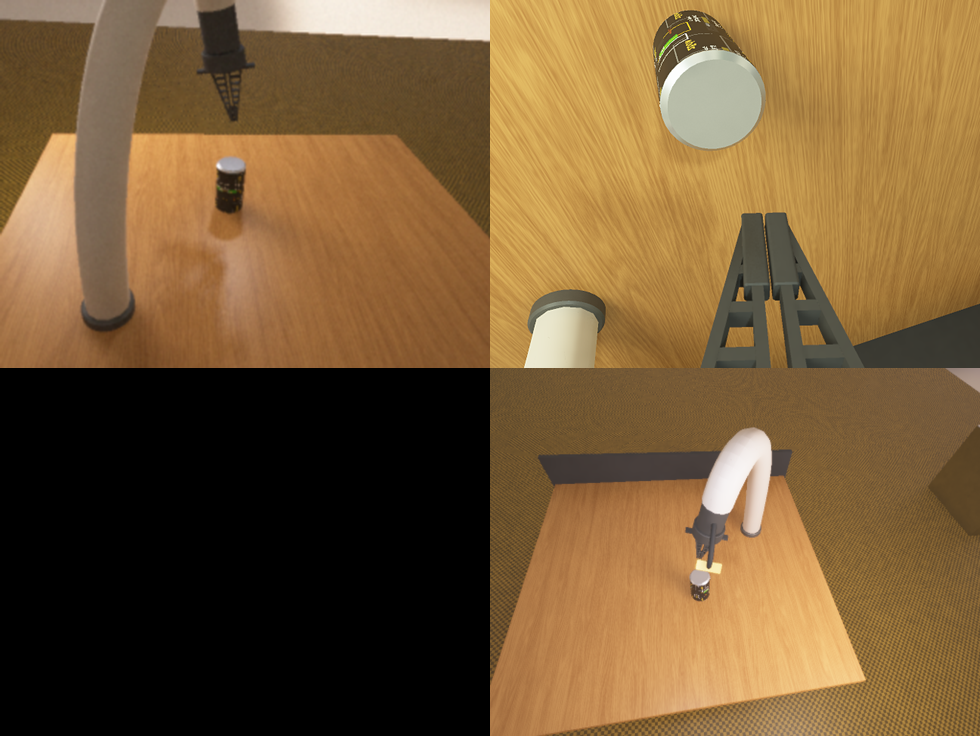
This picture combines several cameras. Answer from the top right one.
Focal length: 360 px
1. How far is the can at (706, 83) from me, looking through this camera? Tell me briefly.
Its depth is about 208 mm.
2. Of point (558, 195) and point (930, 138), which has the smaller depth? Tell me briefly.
Point (558, 195).
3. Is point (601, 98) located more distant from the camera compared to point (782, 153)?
No
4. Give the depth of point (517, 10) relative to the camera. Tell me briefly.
It's about 271 mm away.
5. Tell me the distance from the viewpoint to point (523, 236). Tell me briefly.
Around 390 mm.
